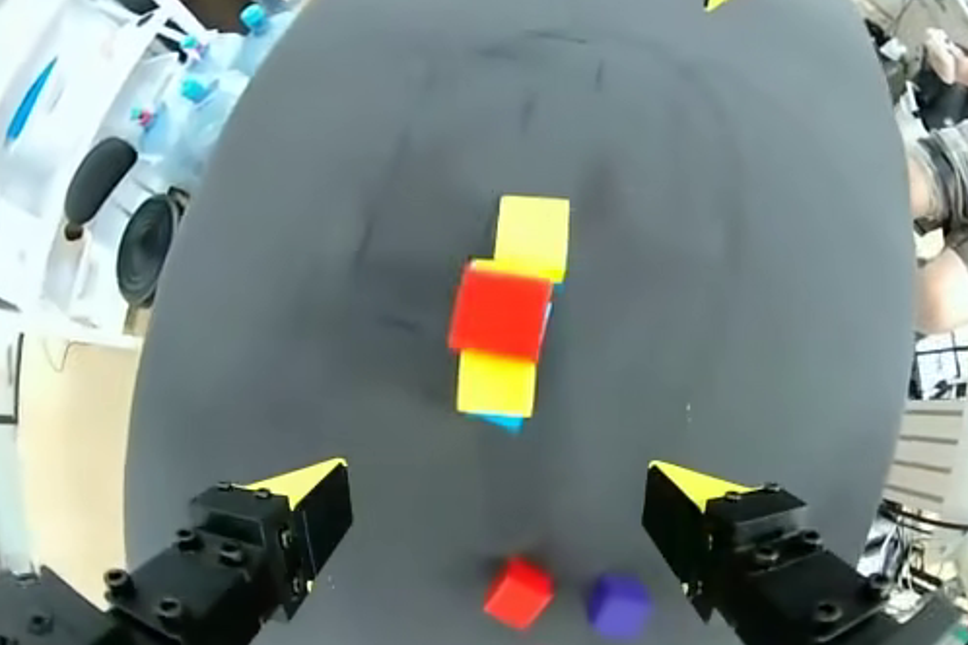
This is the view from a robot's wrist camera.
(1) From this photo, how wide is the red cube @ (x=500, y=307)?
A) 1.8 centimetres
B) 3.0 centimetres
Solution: B
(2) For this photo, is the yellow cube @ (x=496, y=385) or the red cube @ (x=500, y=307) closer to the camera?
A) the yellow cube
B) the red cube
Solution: B
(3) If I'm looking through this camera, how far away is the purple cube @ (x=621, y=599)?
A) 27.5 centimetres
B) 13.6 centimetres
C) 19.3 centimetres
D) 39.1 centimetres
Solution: C
